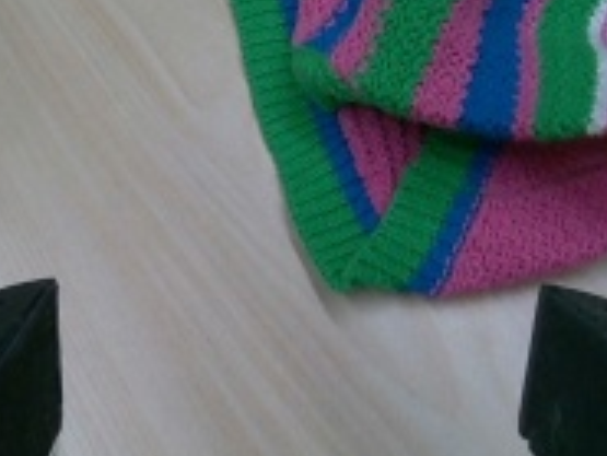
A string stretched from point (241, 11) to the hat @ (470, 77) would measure 0.085m.
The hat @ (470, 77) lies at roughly 0.213m from the camera.
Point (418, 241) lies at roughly 0.210m from the camera.
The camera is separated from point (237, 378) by 0.205m.
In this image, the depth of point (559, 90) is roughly 0.215m.
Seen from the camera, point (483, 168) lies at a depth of 0.217m.
